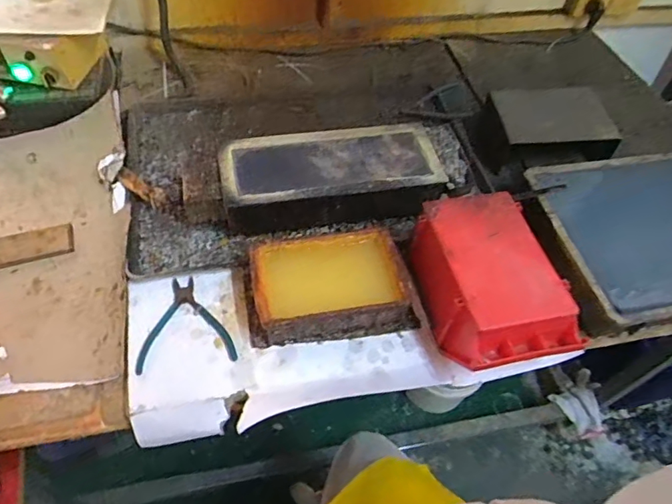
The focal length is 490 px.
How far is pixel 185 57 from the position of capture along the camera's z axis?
1.082m

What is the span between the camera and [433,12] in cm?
124.8

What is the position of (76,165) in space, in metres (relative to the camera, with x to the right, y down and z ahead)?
(-0.465, -0.155, 0.885)

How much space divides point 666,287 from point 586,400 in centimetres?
37.7

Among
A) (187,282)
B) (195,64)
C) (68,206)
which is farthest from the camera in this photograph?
(195,64)

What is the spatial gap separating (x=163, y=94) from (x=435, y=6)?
2.323ft

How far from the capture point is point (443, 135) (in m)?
0.841

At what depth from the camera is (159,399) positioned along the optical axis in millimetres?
623

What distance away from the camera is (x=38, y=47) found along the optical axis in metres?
0.837

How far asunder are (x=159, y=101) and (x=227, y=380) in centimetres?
59.5

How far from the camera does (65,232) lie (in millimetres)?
781

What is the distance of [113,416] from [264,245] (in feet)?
0.956

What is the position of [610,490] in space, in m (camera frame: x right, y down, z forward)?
(0.779, 0.675, 1.399)

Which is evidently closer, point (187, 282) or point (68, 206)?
point (187, 282)

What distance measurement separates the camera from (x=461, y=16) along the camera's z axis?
4.052ft

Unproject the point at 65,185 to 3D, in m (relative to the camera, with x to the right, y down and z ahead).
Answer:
(-0.472, -0.116, 0.860)

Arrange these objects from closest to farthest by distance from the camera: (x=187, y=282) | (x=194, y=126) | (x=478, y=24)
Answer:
(x=187, y=282), (x=194, y=126), (x=478, y=24)

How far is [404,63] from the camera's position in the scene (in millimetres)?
1176

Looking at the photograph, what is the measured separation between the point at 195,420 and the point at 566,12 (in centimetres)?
137.5

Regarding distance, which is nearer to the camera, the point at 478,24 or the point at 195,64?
the point at 195,64

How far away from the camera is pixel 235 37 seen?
1132 mm

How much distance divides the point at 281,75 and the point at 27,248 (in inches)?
24.76

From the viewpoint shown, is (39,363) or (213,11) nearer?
(39,363)
